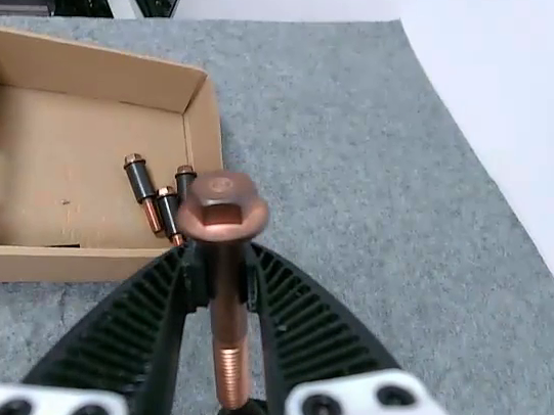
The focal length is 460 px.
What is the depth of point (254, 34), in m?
0.639
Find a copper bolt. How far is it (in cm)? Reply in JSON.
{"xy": [223, 212], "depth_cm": 11.6}
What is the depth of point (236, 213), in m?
0.116
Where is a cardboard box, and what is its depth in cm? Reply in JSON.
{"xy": [57, 108], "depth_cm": 46.6}
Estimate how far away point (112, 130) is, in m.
0.472
